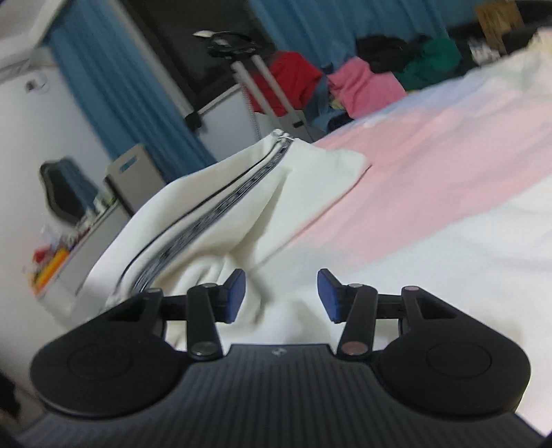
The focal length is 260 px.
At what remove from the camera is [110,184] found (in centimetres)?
103.4

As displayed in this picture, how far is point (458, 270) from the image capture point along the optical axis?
0.17 meters

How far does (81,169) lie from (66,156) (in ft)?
0.53

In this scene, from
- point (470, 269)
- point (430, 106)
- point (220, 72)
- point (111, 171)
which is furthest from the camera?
point (220, 72)

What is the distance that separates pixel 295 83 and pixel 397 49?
526mm

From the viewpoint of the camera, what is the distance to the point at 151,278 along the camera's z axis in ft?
0.73

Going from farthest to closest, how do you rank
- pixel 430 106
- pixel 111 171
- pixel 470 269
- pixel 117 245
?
pixel 111 171 > pixel 430 106 > pixel 117 245 > pixel 470 269

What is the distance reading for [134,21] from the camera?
1248mm

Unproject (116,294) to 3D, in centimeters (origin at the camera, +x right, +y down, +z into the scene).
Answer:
(-15.2, 7.3, 19.4)

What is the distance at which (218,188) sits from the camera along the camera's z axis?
0.34 meters

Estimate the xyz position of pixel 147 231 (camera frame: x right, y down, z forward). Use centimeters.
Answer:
(-14.2, 1.7, 24.6)

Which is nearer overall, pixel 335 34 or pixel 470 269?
pixel 470 269

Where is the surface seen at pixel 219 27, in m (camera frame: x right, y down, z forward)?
(-0.405, -1.228, 1.301)

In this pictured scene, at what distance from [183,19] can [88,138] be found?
1152 millimetres

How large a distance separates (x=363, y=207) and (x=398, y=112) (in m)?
0.24

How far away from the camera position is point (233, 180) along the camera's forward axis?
1.218 ft

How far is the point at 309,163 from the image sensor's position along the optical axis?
0.46m

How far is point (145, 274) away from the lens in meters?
0.22

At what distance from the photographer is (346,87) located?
3.582 feet

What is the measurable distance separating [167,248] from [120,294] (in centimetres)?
7.0

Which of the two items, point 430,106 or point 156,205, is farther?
point 430,106

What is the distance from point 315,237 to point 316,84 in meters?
1.01
